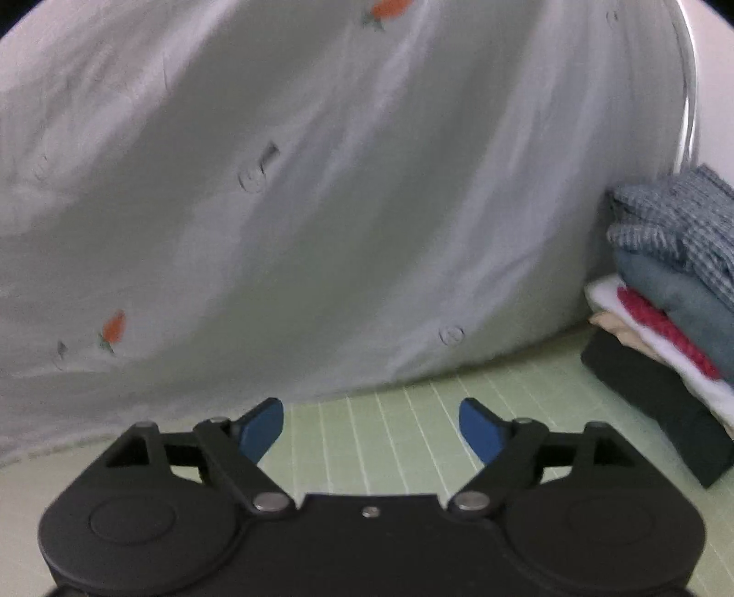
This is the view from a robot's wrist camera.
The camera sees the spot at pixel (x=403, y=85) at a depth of 0.280 m.
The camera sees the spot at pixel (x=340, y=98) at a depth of 0.283 m.
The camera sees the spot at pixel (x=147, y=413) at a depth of 0.432 m.
